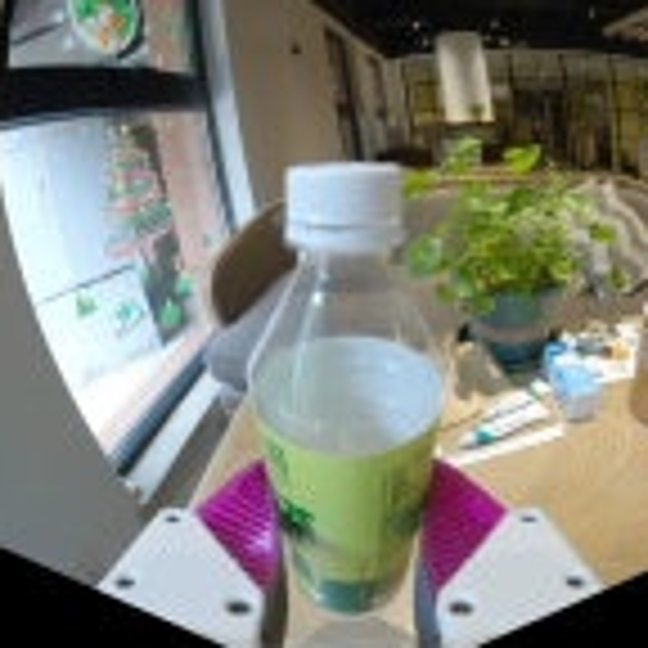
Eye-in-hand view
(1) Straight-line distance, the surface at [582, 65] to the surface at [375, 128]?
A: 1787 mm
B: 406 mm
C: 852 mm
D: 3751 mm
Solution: D: 3751 mm
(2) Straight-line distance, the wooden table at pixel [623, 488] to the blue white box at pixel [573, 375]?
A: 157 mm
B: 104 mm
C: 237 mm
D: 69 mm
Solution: A: 157 mm
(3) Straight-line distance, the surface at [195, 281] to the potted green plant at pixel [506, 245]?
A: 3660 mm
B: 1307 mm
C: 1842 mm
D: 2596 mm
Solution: B: 1307 mm
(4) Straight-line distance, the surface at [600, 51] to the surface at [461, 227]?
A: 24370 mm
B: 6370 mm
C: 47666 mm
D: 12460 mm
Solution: B: 6370 mm
